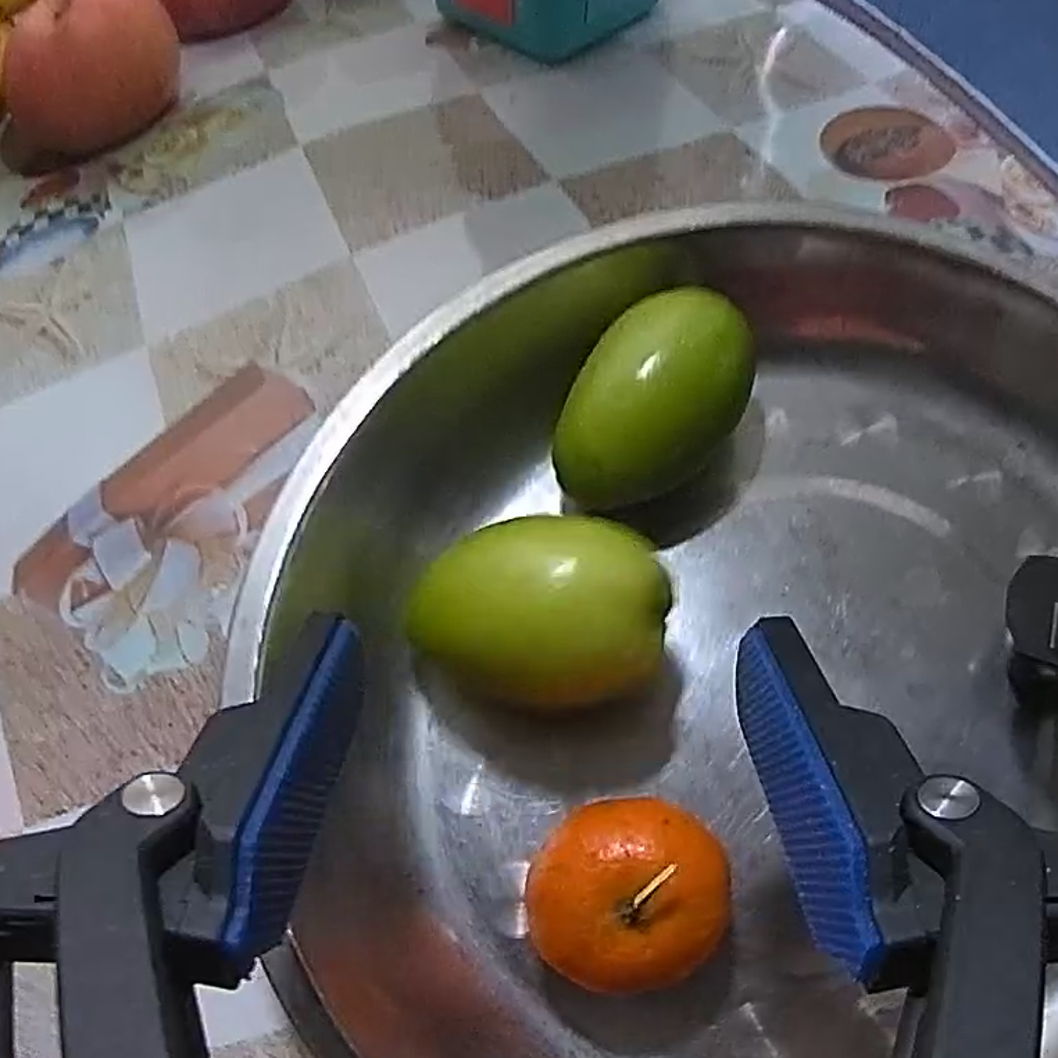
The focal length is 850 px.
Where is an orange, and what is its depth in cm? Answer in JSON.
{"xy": [631, 910], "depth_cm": 12.1}
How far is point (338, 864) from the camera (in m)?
0.140
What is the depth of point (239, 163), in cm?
27.8
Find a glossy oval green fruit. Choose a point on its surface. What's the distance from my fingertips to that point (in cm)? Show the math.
Where the fingertips would meet: at (539, 627), depth ≈ 13.1 cm
Glossy oval green fruit: at (544, 615), depth ≈ 15.3 cm
Forward = object depth - fingertip depth = 15.3 - 13.1 = 2.2 cm
Right of the fingertips ≈ 0.1 cm
Down from the fingertips ≈ 0.4 cm
Straight-line distance = √(forward² + right² + down²) = √(2.2² + 0.1² + 0.4²) = 2.2 cm
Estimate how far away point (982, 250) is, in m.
0.196
